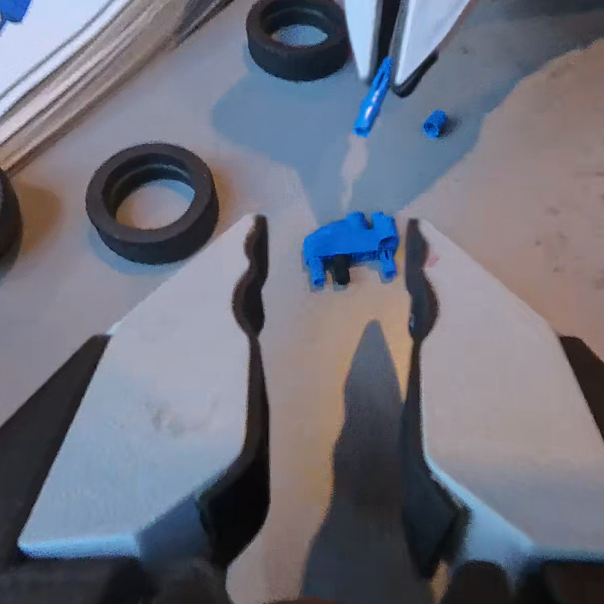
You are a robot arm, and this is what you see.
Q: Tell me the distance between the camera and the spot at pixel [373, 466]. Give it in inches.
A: 6.4in
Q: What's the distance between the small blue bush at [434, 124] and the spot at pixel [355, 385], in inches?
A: 4.2in
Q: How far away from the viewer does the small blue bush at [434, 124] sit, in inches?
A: 8.3in
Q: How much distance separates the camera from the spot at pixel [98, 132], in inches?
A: 8.6in
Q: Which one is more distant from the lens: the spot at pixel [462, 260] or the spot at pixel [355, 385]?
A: the spot at pixel [355, 385]
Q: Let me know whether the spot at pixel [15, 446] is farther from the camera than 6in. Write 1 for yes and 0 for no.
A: 0
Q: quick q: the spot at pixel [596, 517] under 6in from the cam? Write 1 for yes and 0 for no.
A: 1
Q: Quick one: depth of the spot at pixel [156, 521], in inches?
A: 2.7in
